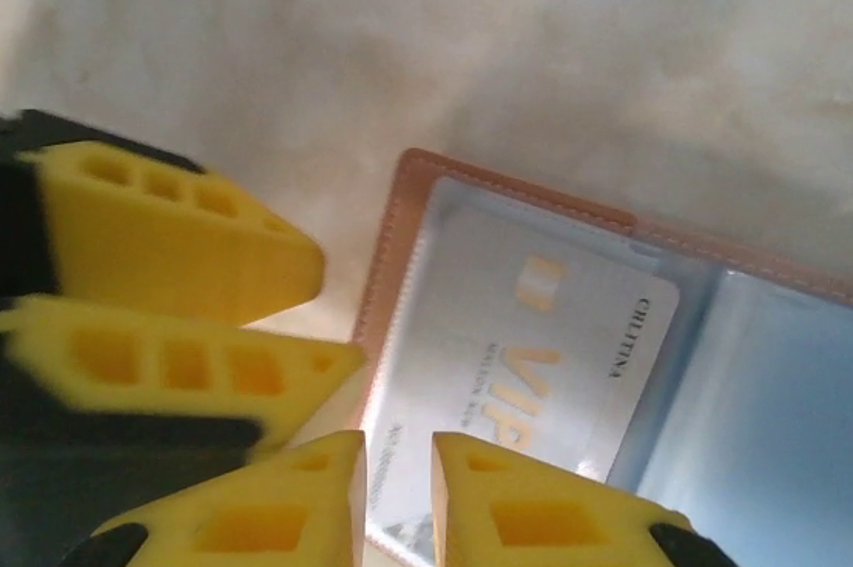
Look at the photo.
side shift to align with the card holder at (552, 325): right: 3 centimetres
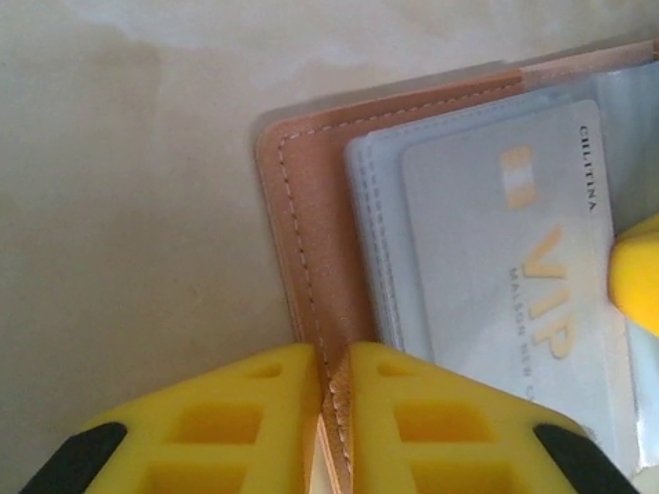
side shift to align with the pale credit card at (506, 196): right: 3 centimetres
